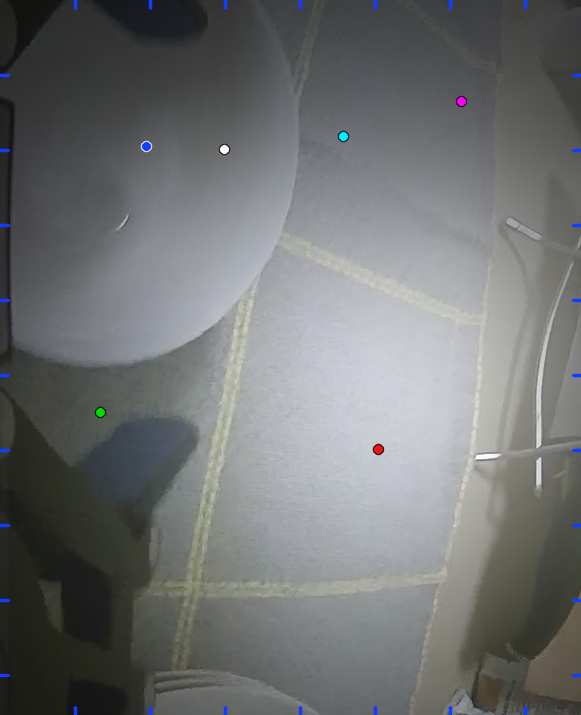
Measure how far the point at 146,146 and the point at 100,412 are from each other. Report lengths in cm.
9.7 cm
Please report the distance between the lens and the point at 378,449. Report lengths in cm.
32.0 cm
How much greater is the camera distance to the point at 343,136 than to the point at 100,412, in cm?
6.6 cm
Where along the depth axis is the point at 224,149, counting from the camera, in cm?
17.3 cm
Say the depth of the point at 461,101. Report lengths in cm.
35.2 cm
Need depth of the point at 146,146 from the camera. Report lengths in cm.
17.3 cm
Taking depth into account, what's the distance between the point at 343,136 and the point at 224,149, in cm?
13.6 cm
